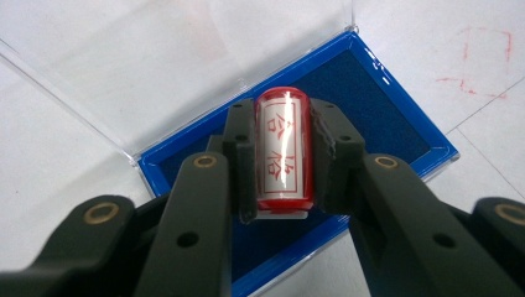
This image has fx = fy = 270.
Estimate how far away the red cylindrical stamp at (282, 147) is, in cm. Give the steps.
True size ~ 4.9 cm
Edges: (280, 87), (286, 213)
Apparent size = sqrt((286 - 280)**2 + (213 - 87)**2) = 126 px
Distance from the camera = focal length * true size / apparent size = 270 * 4.9 / 126 = 10.5 cm
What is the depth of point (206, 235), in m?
0.055
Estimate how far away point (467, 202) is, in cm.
13.5
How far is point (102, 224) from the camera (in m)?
0.058
